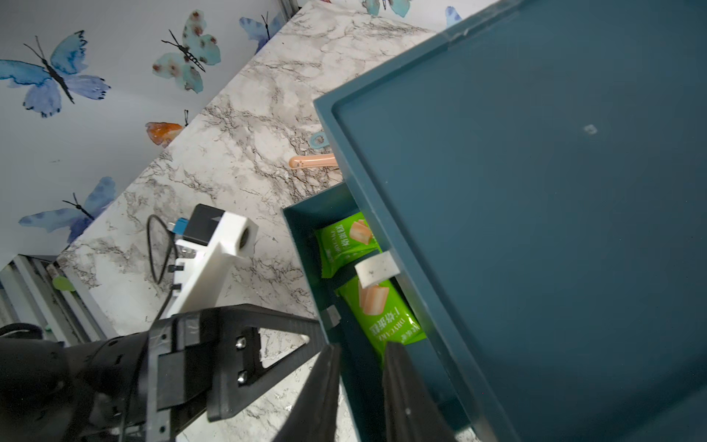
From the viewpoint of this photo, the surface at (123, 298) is 37.6 centimeters away.
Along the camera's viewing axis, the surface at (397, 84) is 14.0 centimeters out.
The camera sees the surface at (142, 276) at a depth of 38.5 centimeters.
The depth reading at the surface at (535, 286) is 9.2 centimeters.
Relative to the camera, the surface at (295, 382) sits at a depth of 29.5 centimeters.
